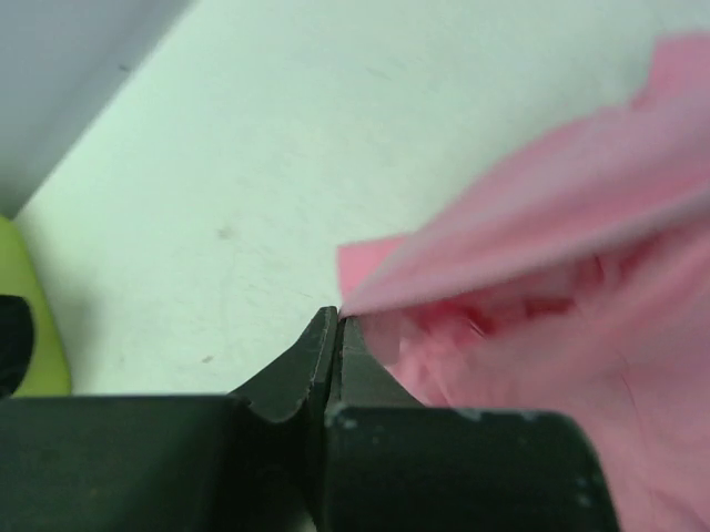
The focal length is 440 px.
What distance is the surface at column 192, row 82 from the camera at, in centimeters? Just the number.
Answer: 49.5
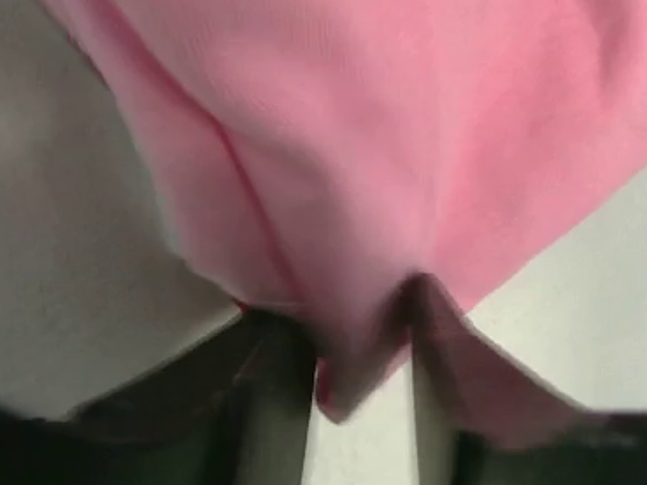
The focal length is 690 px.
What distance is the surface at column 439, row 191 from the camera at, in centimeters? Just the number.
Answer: 15.1
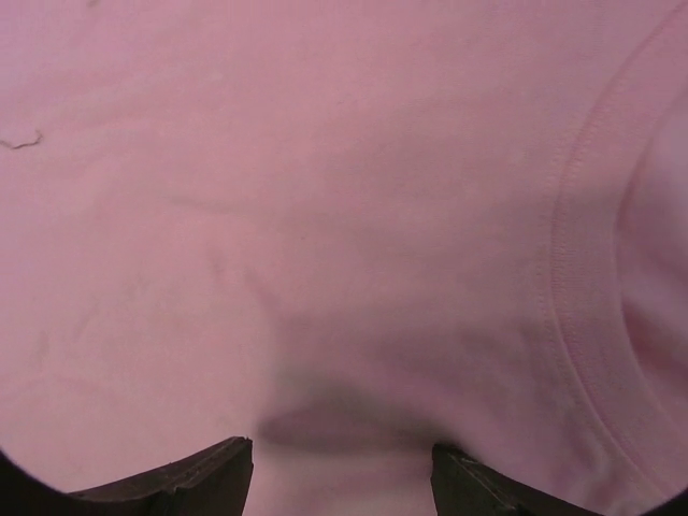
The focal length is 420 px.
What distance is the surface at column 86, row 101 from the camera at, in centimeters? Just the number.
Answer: 14.8
